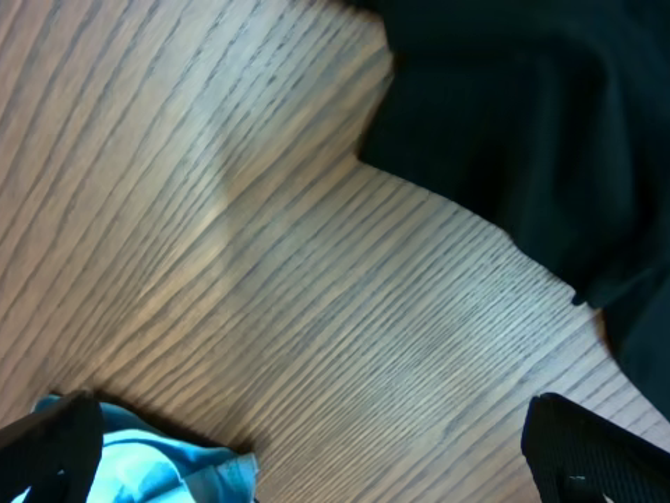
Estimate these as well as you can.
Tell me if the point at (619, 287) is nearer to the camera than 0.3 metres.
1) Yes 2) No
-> 1
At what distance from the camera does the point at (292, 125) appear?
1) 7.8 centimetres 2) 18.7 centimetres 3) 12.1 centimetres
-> 2
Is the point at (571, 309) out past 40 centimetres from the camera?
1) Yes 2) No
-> 2
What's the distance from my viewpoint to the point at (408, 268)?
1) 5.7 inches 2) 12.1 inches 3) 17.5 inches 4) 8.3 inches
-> 4
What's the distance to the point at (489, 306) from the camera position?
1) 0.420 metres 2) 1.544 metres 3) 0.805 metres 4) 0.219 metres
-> 4
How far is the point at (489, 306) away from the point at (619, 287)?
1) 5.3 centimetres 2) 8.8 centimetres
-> 1
